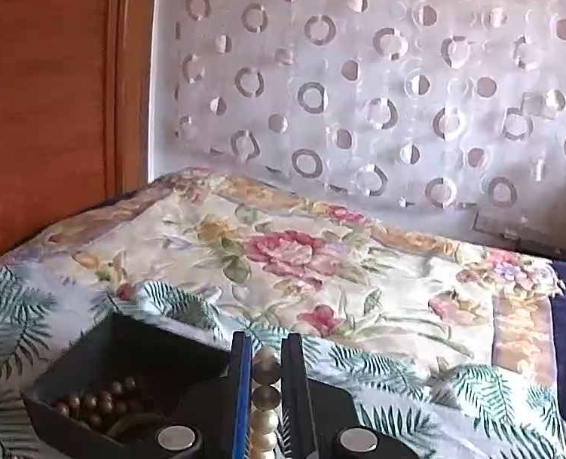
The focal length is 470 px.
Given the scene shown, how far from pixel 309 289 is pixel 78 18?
0.98 meters

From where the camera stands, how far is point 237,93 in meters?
2.22

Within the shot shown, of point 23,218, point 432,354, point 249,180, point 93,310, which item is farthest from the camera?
point 249,180

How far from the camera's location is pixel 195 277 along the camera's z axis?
1.07m

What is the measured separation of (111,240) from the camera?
3.614 feet

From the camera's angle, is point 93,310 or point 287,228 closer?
point 93,310

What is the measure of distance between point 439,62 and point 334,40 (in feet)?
1.58

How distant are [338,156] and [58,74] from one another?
1363 millimetres

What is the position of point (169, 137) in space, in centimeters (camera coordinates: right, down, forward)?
(-60.8, -50.0, 242.7)

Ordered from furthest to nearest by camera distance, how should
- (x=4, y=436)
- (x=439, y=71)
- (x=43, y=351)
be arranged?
(x=439, y=71), (x=43, y=351), (x=4, y=436)

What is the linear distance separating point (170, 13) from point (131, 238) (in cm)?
155.0

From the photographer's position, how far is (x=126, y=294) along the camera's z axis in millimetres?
952

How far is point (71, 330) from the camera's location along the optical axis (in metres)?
0.45

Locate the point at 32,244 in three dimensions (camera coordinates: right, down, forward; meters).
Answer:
(-0.604, 0.036, 1.008)

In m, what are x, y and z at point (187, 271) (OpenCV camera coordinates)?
(-0.228, 0.100, 1.090)

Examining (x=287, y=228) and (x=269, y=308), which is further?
(x=287, y=228)

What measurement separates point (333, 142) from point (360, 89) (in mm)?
286

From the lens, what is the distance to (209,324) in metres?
0.79

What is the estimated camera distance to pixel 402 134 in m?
2.02

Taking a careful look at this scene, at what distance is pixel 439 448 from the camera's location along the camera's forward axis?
35.0 cm

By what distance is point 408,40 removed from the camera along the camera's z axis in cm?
185.5

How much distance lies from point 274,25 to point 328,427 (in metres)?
2.19

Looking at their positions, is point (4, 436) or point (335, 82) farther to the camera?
point (335, 82)
